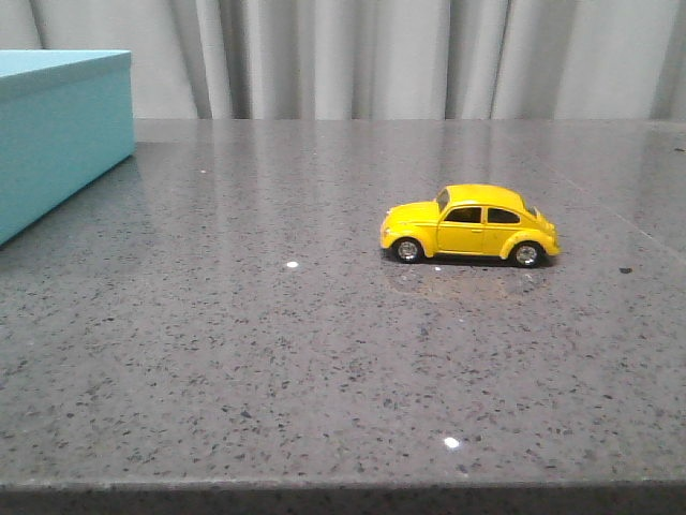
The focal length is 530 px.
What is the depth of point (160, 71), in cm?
72.1
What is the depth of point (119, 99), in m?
0.507
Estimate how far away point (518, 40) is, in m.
0.716
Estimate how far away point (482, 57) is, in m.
0.721
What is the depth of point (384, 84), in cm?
76.7
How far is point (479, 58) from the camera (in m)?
0.723
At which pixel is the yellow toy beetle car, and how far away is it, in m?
(494, 221), 0.303 m
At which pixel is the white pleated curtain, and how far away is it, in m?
(194, 59), 0.791 m
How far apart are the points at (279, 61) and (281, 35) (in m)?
0.035
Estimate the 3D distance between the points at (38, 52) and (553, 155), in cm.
76.7
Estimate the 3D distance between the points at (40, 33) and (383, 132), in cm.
49.5
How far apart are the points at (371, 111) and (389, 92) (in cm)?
5.9
